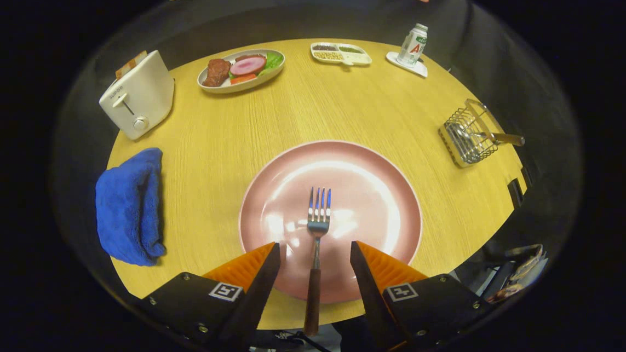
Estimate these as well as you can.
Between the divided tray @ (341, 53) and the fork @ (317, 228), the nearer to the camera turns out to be the fork.
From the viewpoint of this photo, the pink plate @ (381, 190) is 206mm away.
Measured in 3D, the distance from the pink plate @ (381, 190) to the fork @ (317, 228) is 92mm.
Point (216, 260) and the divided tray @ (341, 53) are 549mm apart.
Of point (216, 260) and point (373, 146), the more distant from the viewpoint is point (373, 146).
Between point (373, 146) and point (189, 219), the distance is 277mm.
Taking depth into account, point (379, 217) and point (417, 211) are 47mm apart.
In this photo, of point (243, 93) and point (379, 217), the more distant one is point (243, 93).
